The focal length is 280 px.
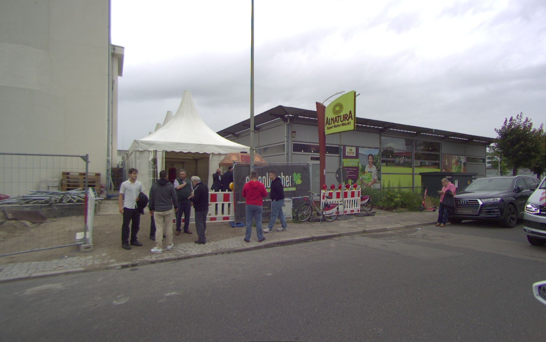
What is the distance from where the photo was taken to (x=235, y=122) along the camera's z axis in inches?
753

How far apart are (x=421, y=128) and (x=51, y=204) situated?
72.9 feet

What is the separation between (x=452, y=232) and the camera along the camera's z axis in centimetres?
807

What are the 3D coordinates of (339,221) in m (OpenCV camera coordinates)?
(2.30, 1.64, 9.99)

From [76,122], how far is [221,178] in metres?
6.90

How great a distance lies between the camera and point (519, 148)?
2285 cm

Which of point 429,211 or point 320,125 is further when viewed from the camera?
point 320,125

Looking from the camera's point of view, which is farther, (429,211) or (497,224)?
(429,211)

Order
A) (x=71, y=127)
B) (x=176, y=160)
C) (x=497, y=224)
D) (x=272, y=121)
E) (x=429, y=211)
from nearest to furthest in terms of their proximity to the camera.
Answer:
(x=497, y=224)
(x=71, y=127)
(x=429, y=211)
(x=272, y=121)
(x=176, y=160)

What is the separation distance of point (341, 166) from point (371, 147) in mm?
3028

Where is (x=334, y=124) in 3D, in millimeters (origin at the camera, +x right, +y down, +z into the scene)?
(2850, -2243, 13446)

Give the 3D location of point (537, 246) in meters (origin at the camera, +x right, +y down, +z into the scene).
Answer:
(5.77, 1.56, 6.17)

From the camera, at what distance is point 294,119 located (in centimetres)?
1630

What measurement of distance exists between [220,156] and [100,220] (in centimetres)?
531

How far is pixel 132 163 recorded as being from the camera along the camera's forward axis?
10670 mm

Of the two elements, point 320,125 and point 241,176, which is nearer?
point 241,176

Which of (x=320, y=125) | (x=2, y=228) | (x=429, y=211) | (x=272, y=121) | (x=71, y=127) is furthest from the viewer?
(x=272, y=121)

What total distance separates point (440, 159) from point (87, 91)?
25.0 meters

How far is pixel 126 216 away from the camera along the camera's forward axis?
20.7 feet

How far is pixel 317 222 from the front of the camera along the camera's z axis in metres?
9.67

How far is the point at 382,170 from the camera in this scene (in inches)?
792

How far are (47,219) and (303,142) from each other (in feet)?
39.8

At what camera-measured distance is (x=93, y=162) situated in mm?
11882
